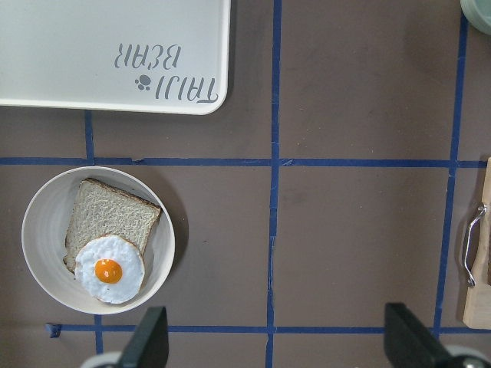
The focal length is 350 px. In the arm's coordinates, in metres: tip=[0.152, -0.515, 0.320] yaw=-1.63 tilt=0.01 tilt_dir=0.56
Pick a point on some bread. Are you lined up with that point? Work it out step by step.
Bread: at (104, 208)
Going straight down, the gripper lands at: (258, 207)
Error right in the picture ≈ -0.200 m
Error up in the picture ≈ 0.003 m
Picture right, in the arm's axes = (cos(yaw), sin(yaw)) = (cos(-1.63), sin(-1.63)) = (-0.059, -0.998)
Picture up, in the arm's axes = (-sin(yaw), cos(yaw)) = (0.998, -0.059)
Move = error right · picture right + error up · picture up = -0.200 · (-0.059, -0.998) + 0.003 · (0.998, -0.059) = (0.015, 0.199) m
Target = tip + move = (0.152, -0.515) + (0.015, 0.199) = (0.167, -0.316) m
Distance to move = √(0.015² + 0.199²) = 0.200 m
Lined up (within 0.02 m)? 0.200 ≥ 0.02, so no
